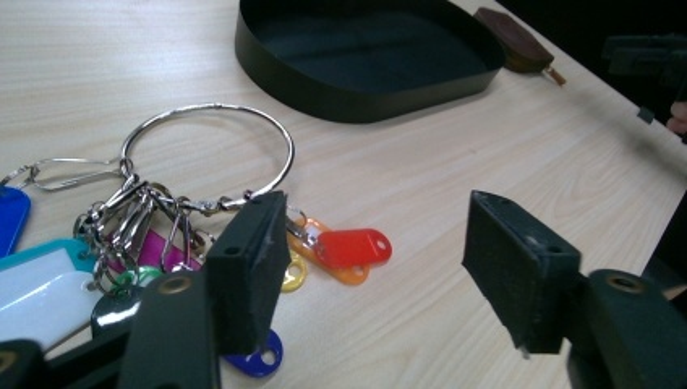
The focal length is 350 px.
Q: Which way should the camera turn, right or left, for the brown zip pouch to still be visible after whatever is at the centre of the current view has left the frame?
A: right
Q: Considering only the brown zip pouch and the red tag at (349, 247), is the red tag at (349, 247) in the foreground or the background?
A: the foreground
Q: To put a marker next to the red tag at (349, 247) on the side nearest the brown zip pouch, should it go on the right or left of the red tag at (349, 247) in the photo?
A: right
Q: Scanning this photo from bottom to top, which do you reach first, the red tag at (349, 247) or the brown zip pouch?
A: the red tag
